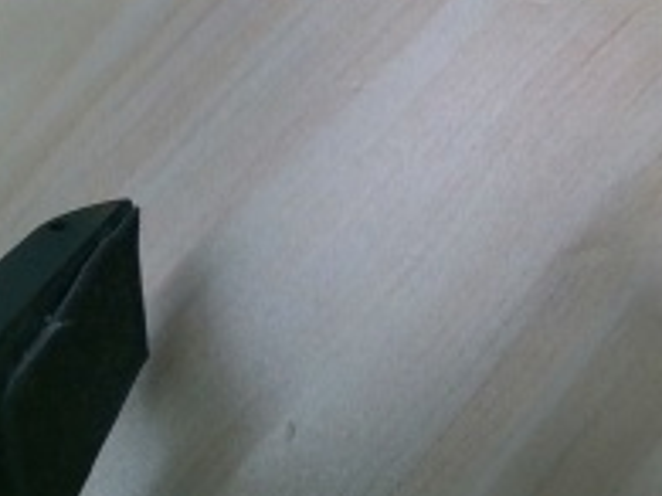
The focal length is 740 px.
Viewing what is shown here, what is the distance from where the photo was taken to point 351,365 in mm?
114

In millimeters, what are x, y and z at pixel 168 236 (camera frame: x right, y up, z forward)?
(-26, 2, 121)

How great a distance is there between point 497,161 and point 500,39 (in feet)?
0.07

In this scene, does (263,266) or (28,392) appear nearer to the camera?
(28,392)

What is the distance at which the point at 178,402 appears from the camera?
115 millimetres

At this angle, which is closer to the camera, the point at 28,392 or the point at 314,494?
the point at 28,392

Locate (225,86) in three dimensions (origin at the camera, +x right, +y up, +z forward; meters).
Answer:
(-0.018, 0.028, 0.126)

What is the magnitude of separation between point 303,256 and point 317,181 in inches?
0.50

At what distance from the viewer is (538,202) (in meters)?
0.12

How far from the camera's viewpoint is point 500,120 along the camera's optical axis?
0.12 metres

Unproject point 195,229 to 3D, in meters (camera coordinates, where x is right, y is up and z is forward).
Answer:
(-0.022, 0.003, 0.121)

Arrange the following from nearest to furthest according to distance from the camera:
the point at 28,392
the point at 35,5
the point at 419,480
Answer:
the point at 28,392, the point at 419,480, the point at 35,5

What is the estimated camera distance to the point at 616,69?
0.12 m

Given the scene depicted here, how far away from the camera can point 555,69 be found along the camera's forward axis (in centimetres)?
12.2

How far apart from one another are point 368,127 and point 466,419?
0.05m

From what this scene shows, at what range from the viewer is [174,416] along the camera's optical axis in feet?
0.38

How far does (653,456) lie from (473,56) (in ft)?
0.23

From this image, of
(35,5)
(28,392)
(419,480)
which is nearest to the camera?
(28,392)

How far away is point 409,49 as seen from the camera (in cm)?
12.5

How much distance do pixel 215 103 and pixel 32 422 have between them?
0.07m

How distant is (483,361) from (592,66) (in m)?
0.05

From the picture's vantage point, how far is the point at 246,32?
128mm
